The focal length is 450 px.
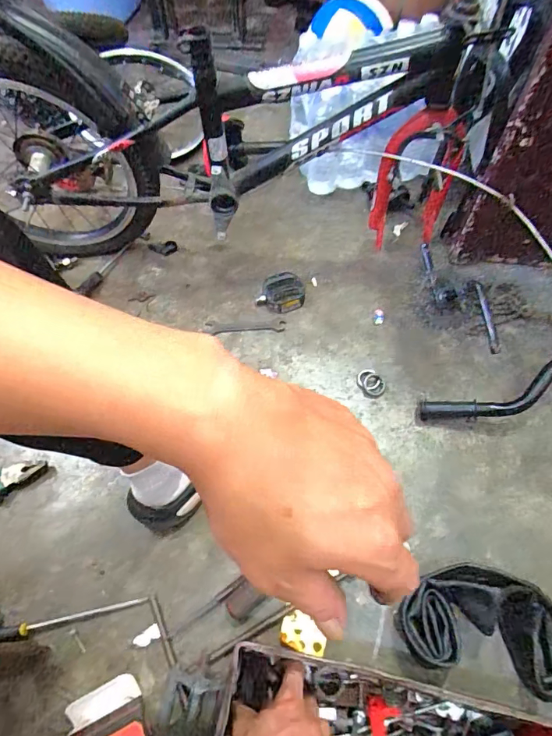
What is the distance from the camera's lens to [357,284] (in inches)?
33.16

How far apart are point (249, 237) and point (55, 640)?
2.421 feet

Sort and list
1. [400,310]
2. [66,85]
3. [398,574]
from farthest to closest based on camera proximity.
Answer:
[400,310], [66,85], [398,574]

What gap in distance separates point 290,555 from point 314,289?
69.9 cm

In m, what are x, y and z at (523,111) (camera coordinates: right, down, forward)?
(0.336, -0.348, 0.602)

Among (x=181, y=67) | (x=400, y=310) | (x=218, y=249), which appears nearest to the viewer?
(x=400, y=310)

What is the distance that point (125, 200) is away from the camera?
72.5cm

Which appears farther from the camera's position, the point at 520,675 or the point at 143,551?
the point at 143,551

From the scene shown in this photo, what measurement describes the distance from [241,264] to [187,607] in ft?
1.944

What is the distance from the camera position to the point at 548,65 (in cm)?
55.1

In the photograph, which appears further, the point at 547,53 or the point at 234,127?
the point at 234,127

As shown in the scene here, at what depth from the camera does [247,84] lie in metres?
0.594

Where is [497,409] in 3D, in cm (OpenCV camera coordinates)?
(32.7, 6.1, 66.0)

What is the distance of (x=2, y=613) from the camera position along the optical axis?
1.913 feet

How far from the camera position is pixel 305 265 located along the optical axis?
86.3 cm

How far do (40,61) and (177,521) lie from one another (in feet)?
2.041

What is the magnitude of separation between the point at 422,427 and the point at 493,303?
0.913 feet

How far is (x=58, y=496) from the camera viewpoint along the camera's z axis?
657 millimetres

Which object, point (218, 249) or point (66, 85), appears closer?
point (66, 85)

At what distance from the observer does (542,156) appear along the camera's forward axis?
65.5cm

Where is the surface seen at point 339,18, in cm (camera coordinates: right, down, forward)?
(13.5, -74.3, 93.8)

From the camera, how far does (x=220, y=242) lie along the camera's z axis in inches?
34.83

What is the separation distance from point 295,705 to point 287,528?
1.223 ft
